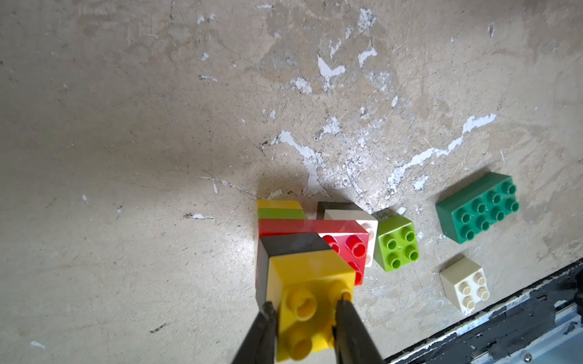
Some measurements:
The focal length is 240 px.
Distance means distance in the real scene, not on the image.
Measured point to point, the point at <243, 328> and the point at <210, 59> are 0.191 m apart.
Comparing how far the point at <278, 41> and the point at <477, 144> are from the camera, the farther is the point at <477, 144>.
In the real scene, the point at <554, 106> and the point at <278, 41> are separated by 0.262 m, point to point.
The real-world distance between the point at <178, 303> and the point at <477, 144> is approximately 0.275 m.
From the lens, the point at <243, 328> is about 0.204 m away.
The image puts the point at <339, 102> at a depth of 0.179 m.
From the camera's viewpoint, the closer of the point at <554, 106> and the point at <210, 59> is the point at <210, 59>.
